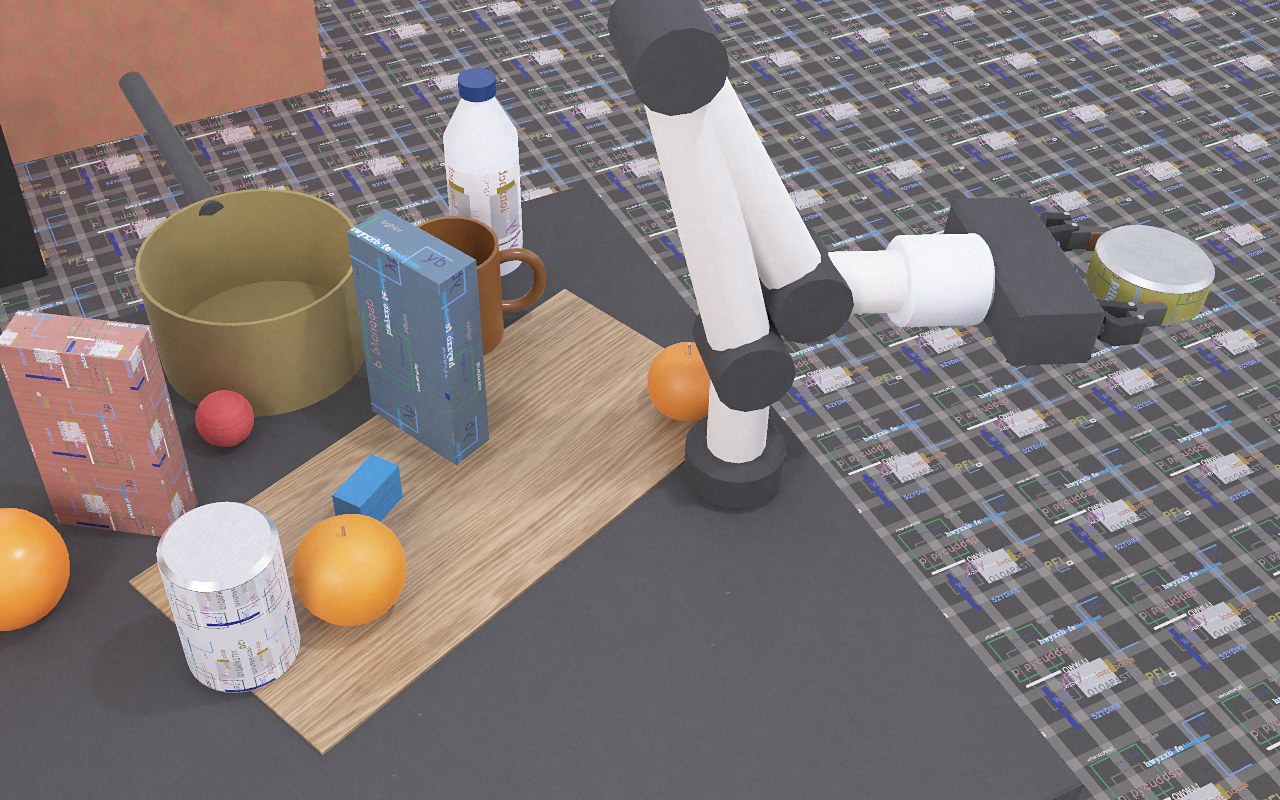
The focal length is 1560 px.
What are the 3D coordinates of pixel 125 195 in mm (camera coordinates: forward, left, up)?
(2912, 958, 381)

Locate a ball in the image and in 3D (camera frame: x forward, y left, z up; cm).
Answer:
(224, 418), at (115.5, 30.7, -1.4)

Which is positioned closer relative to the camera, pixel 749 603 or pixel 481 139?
pixel 749 603

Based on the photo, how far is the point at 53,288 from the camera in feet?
8.898

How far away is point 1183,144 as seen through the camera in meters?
3.085

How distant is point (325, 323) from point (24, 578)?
0.290 metres

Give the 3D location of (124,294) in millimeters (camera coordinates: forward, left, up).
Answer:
(2703, 891, 182)

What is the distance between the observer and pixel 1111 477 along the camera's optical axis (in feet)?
7.930

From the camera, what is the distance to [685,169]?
93.9 cm

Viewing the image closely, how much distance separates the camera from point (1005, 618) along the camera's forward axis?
7.257 feet

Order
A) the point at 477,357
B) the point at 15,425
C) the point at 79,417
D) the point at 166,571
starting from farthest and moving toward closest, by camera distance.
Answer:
the point at 15,425 > the point at 477,357 > the point at 79,417 > the point at 166,571

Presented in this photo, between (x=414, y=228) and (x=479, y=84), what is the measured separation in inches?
7.44

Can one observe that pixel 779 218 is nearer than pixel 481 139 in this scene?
Yes

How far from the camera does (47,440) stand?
41.89 inches

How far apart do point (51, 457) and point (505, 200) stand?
41.7cm

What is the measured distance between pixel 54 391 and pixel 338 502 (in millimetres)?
203

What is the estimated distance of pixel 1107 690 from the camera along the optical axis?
212.4cm

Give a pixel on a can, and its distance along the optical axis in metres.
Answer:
(230, 596), 0.949 metres

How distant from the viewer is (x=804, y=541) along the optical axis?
112.4cm
